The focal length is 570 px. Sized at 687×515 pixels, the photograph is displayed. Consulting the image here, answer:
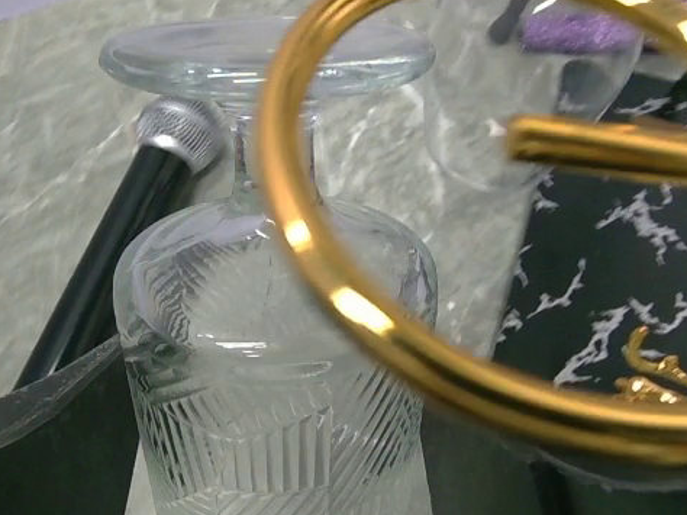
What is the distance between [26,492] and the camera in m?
0.079

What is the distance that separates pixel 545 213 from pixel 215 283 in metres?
0.272

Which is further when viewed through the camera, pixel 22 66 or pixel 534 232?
pixel 22 66

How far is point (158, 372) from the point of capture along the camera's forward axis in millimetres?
106

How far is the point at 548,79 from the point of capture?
16.33 inches

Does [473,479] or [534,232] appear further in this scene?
[534,232]

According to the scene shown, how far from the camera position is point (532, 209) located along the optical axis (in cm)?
33.9

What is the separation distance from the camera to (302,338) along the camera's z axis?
101mm

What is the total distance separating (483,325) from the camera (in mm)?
320

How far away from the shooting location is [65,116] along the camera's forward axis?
39.6cm

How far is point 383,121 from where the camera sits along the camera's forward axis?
395mm

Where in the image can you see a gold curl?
[325, 292]

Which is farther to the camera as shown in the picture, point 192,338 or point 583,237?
point 583,237

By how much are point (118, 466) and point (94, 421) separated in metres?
0.019

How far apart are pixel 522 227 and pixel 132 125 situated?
270 mm

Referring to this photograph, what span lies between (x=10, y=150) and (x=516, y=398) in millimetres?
397

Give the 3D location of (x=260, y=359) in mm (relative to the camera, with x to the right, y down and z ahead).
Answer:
(-15, 18, 100)

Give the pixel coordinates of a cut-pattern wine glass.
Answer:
(274, 435)

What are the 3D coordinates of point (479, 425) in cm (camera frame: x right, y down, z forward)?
(2.3, 2.9, 9.8)
